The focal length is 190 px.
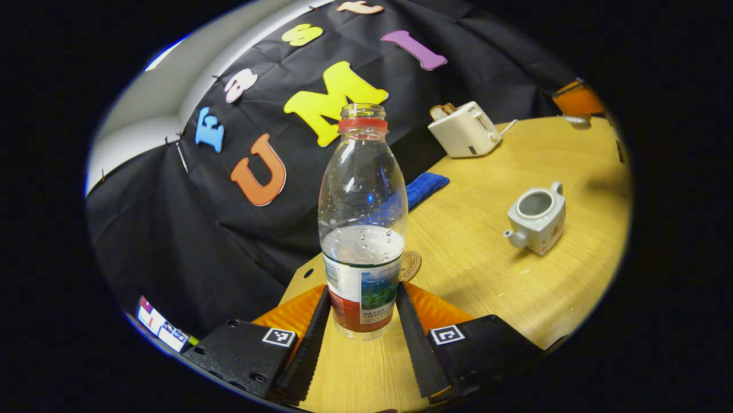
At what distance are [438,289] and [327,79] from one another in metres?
0.797

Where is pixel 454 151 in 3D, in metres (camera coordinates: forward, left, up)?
(0.525, -0.296, 0.215)

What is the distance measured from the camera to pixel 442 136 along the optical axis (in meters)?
0.506

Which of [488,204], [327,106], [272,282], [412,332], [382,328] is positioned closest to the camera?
[412,332]

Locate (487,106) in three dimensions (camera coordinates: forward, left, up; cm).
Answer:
(51.5, -51.5, 49.0)

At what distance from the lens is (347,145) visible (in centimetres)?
10.3

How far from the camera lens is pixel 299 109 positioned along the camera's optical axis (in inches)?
22.46

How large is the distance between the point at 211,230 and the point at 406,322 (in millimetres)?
923

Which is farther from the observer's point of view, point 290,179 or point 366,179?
point 290,179

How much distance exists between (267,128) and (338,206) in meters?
0.741

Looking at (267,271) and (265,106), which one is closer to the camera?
(265,106)

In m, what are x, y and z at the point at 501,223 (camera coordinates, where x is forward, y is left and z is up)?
(0.230, -0.219, -0.027)

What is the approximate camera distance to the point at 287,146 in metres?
0.621

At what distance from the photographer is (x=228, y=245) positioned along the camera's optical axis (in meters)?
0.660

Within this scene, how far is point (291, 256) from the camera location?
74.4cm

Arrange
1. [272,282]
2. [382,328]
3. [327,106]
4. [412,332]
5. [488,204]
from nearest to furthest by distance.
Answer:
[412,332] → [382,328] → [488,204] → [327,106] → [272,282]

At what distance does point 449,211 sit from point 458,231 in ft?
0.273

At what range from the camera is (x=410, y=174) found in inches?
24.89

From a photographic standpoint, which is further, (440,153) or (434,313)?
(440,153)

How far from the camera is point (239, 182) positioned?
65.4 cm

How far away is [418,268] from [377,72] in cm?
71.6

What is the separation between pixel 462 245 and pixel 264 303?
2.694 feet

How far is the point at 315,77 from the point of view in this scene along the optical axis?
0.524 m
